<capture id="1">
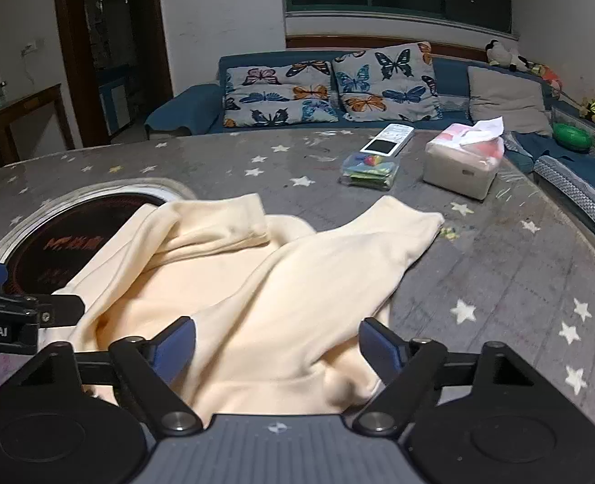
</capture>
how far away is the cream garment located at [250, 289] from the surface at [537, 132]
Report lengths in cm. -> 219.2
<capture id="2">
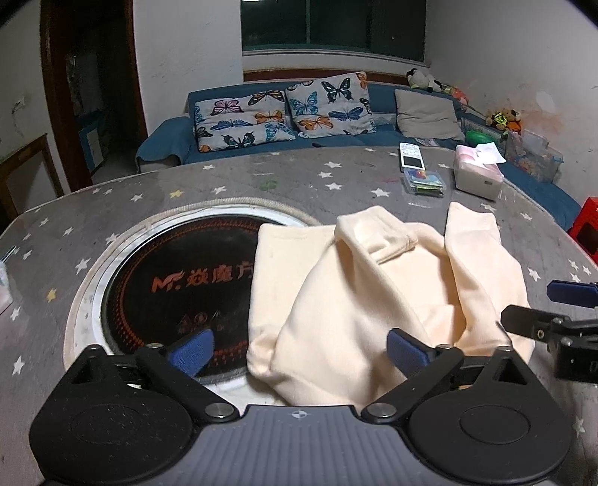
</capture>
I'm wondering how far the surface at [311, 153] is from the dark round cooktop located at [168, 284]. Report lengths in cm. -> 39.1
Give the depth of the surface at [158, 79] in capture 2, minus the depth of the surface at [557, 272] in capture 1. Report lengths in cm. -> 121.6
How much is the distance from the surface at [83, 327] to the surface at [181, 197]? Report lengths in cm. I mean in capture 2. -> 25.4
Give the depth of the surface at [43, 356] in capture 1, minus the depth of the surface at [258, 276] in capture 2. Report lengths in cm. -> -19.1
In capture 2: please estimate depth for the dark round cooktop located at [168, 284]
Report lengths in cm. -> 26.4
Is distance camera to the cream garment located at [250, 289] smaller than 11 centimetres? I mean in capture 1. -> no
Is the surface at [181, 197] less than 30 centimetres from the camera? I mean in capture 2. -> no
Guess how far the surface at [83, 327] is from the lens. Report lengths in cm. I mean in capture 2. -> 21.3
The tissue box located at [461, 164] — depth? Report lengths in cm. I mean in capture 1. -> 35.9
